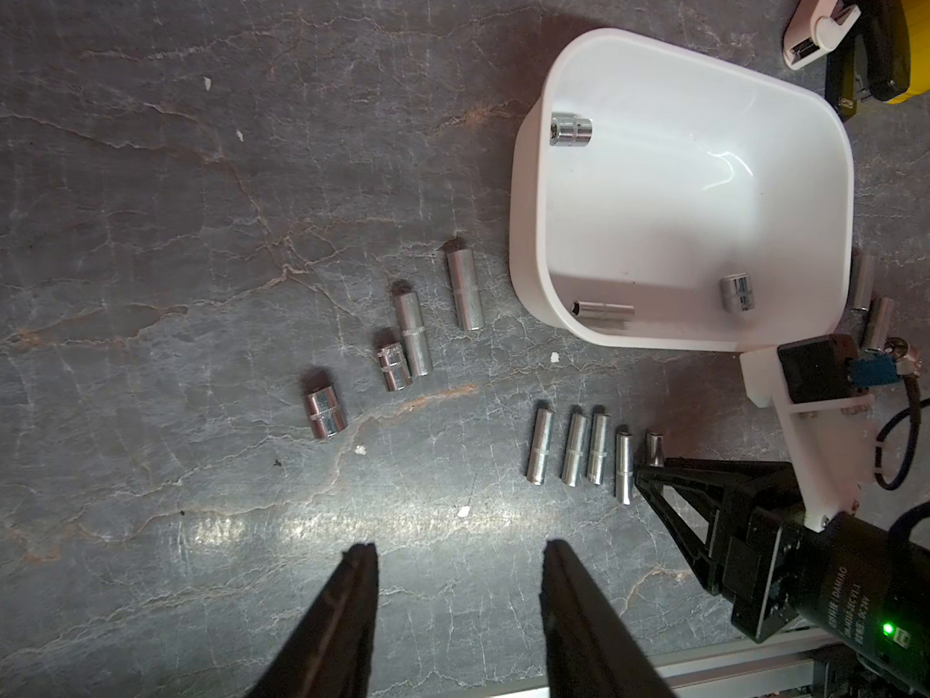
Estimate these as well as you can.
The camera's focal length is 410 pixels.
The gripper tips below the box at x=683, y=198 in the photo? yes
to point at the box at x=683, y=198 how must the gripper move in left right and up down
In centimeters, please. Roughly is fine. right by 18 centimetres and up by 3 centimetres
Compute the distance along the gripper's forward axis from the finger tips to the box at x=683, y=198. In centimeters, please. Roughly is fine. 27 centimetres
